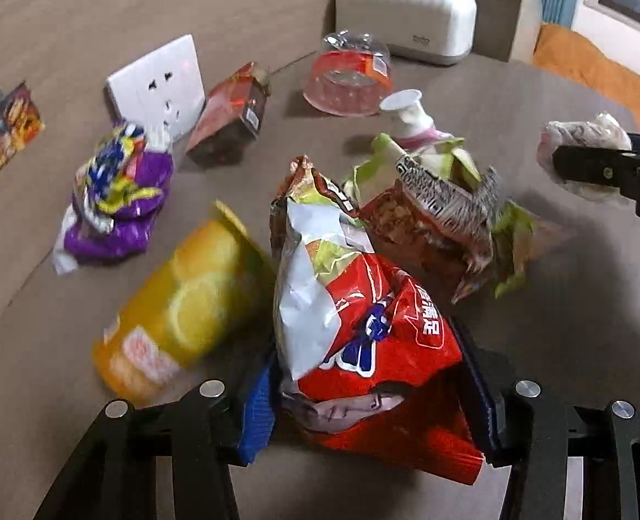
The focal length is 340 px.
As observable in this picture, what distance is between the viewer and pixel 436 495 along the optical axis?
107mm

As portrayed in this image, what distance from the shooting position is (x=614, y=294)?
0.147 m

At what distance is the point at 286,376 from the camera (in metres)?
0.085

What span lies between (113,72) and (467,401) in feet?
0.941

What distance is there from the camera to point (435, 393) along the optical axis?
0.302 ft

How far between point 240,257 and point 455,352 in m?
0.085

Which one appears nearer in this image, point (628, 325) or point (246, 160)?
point (628, 325)

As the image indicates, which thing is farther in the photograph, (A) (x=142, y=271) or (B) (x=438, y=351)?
(A) (x=142, y=271)

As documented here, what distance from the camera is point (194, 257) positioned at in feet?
0.419

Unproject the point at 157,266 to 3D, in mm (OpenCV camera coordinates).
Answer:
(-99, 5, 189)

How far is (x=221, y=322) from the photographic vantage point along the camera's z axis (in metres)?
0.132

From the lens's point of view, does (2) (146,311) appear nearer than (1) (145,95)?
Yes

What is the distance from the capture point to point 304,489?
0.376 feet

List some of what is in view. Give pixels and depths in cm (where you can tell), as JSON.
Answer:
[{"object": "red snack bag", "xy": [366, 316], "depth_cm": 8.8}, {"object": "dark red box", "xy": [231, 117], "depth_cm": 21.1}, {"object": "purple wrapper", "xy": [118, 199], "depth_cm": 17.6}, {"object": "clear red-labelled tub", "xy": [349, 78]}, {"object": "yellow lemon bag", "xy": [184, 305], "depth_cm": 12.4}, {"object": "crumpled green-red wrapper", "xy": [443, 210], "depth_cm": 12.7}]

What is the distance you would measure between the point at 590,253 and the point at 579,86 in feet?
1.129

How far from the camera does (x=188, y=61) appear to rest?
0.235m

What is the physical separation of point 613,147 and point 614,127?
1.5cm

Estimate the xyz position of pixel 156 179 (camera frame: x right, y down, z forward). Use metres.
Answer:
(-0.115, -0.054, 0.212)
